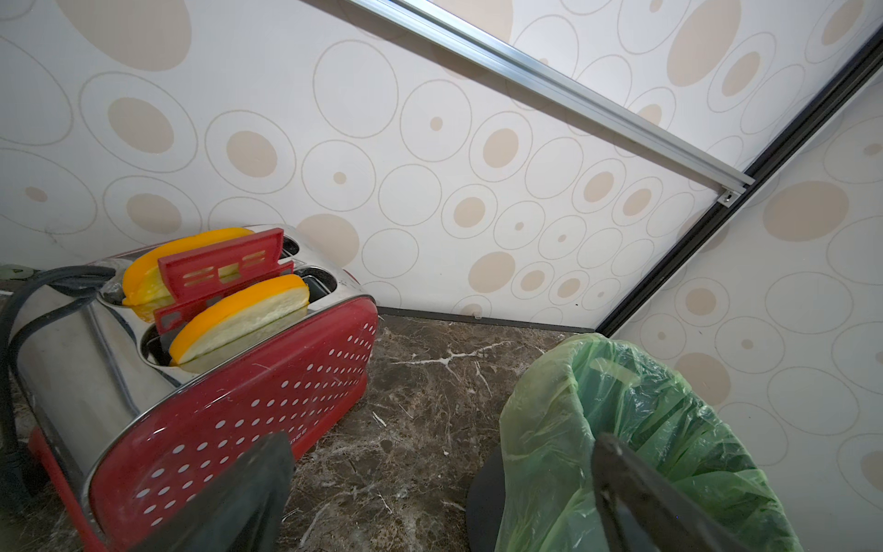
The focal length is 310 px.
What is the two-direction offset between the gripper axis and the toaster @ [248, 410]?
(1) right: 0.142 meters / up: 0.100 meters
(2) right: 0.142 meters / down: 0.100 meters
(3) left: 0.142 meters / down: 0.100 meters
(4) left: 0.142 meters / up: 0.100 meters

(3)

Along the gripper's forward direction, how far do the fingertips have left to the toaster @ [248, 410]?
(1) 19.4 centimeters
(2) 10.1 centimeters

(2)

